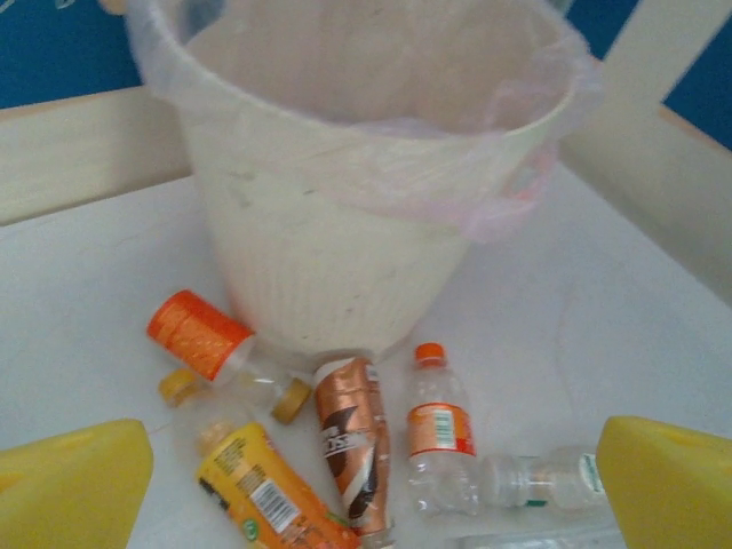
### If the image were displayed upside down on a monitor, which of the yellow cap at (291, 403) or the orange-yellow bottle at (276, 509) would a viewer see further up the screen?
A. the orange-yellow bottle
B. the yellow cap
A.

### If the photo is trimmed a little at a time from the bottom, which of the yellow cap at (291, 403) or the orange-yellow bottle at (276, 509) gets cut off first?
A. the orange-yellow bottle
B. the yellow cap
A.

